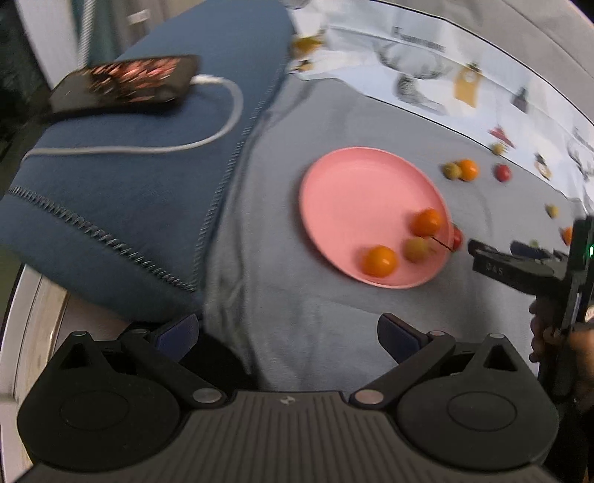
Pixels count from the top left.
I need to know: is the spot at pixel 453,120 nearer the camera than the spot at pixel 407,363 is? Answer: No.
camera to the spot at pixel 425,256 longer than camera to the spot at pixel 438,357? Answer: Yes.
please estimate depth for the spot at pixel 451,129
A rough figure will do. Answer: ~44 centimetres.
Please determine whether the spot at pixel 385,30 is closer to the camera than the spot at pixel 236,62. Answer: No.
